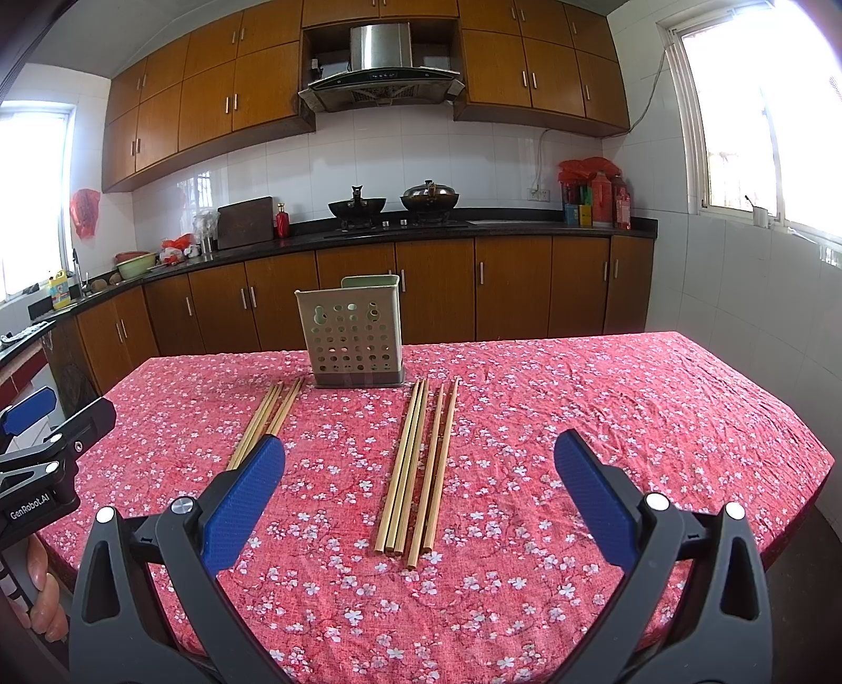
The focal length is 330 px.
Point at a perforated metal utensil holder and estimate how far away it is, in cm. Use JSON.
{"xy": [352, 324], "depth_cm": 41.2}
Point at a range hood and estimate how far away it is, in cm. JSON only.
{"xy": [381, 77], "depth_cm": 124.3}
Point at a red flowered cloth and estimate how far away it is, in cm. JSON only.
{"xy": [513, 583], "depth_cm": 17.8}
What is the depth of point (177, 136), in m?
1.245
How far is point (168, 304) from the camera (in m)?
1.444
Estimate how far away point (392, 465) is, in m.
0.306
